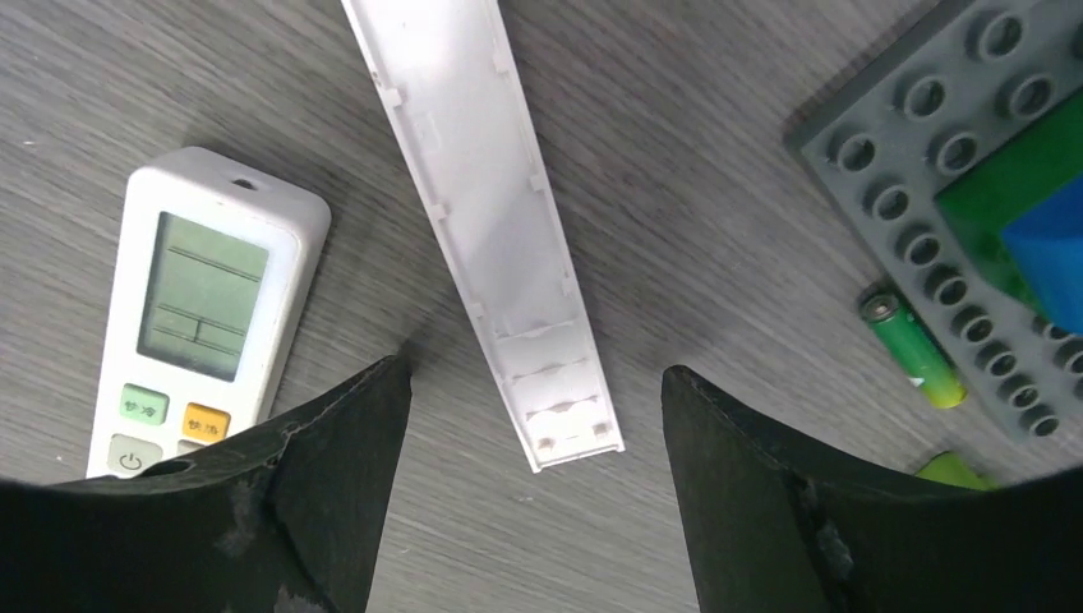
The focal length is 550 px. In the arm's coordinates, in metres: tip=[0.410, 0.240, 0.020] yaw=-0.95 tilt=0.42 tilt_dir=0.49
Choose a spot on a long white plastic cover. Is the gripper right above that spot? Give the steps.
Long white plastic cover: at (474, 192)
Where the gripper would land: (532, 361)
Offset right in the image ≈ -0.013 m
Offset up in the image ≈ 0.049 m
Image right, in the arm's axes = (cos(yaw), sin(yaw)) = (cos(-0.95), sin(-0.95)) = (0.582, -0.813)
Image up, in the arm's axes = (-sin(yaw), cos(yaw)) = (0.813, 0.582)
Move = offset right × image right + offset up × image up = -0.013 × (0.582, -0.813) + 0.049 × (0.813, 0.582) = (0.032, 0.039) m
Target = tip + move = (0.410, 0.240) + (0.032, 0.039) = (0.442, 0.279) m
Distance to move = √(0.032² + 0.039²) = 0.050 m
Lined up (within 0.02 m)? 0.050 ≥ 0.02, so no
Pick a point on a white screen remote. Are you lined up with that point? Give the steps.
White screen remote: at (204, 307)
Where the gripper would land: (532, 361)
Offset right in the image ≈ -0.073 m
Offset up in the image ≈ 0.027 m
Image right, in the arm's axes = (cos(yaw), sin(yaw)) = (cos(-0.95), sin(-0.95)) = (0.582, -0.813)
Image up, in the arm's axes = (-sin(yaw), cos(yaw)) = (0.813, 0.582)
Move = offset right × image right + offset up × image up = -0.073 × (0.582, -0.813) + 0.027 × (0.813, 0.582) = (-0.021, 0.075) m
Target = tip + move = (0.410, 0.240) + (-0.021, 0.075) = (0.389, 0.315) m
Distance to move = √((-0.021)² + 0.075²) = 0.078 m
Lined up (within 0.02 m)? 0.078 ≥ 0.02, so no
